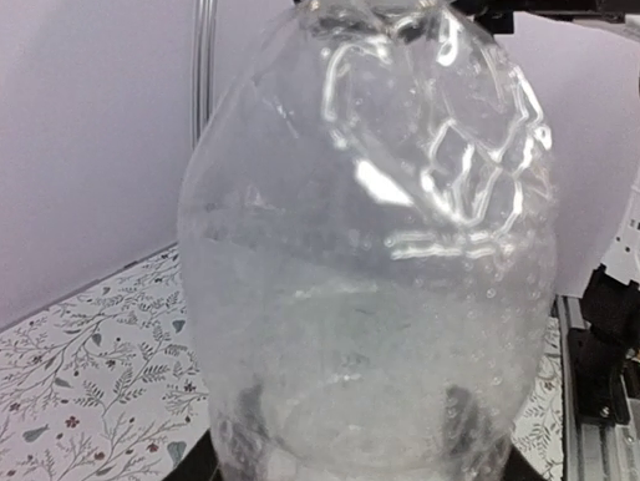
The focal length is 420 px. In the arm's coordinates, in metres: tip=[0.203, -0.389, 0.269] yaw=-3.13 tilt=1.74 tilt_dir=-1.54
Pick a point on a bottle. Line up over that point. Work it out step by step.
Bottle: pixel (369, 201)
Where the gripper would land: below the picture
Offset right in the picture ≈ -0.003 m
Offset up in the picture ≈ -0.025 m (measured in the arm's xy plane; from this camera angle, the point appears above the landing spot)
Picture right, in the arm's axes = (cos(yaw), sin(yaw)) = (cos(-3.13), sin(-3.13)) = (-1.000, -0.012)
Picture up, in the arm's axes = (-sin(yaw), cos(yaw)) = (0.012, -1.000)
Move = offset right × picture right + offset up × picture up = -0.003 × (-1.000, -0.012) + (-0.025) × (0.012, -1.000) = (0.003, 0.025) m
Target = tip + move = (0.203, -0.389) + (0.003, 0.025) = (0.206, -0.364) m
Length of the move = √(0.003² + 0.025²) = 0.025 m
Lined up before the move (within 0.02 m)? 0.025 ≥ 0.02, so no
